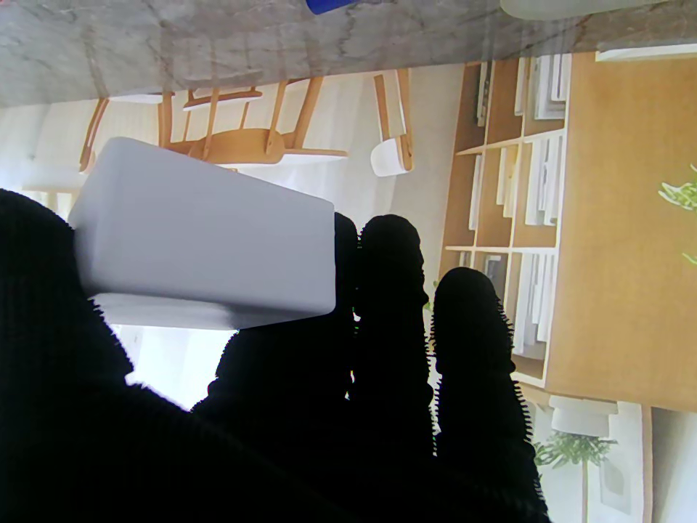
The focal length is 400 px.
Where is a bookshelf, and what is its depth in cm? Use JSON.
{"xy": [607, 219], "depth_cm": 38.7}
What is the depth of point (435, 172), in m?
0.463
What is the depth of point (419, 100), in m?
0.488
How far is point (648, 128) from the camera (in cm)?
38.6
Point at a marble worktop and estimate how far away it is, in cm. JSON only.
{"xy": [207, 43], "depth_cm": 45.9}
